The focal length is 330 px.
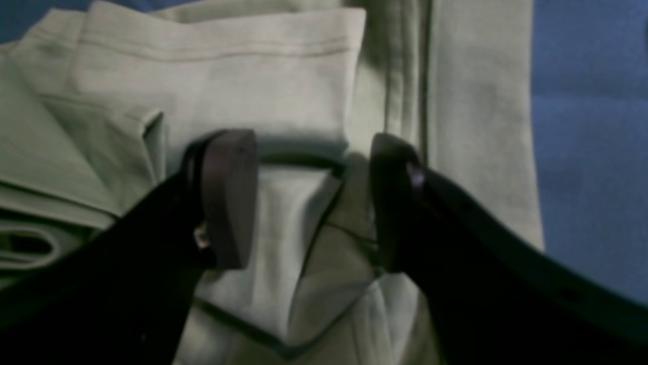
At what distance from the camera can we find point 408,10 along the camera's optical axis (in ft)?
0.427

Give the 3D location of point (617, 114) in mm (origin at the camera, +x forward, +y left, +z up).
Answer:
(127, -112, 26)

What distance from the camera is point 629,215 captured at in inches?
4.94

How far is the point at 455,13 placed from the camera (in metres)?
0.132

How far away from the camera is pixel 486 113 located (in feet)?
0.431

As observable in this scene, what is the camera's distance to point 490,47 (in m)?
0.132

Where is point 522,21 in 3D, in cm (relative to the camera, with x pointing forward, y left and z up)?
(13.1, -8.0, 6.5)

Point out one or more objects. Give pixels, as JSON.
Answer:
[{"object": "T-shirt", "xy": [215, 70]}]

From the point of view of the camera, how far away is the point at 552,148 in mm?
129

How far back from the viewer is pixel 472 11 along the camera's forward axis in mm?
132

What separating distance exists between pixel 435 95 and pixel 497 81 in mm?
26

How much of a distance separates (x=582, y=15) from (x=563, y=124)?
4.5 centimetres

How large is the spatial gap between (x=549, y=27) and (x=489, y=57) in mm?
26

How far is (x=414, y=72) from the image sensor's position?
130 millimetres
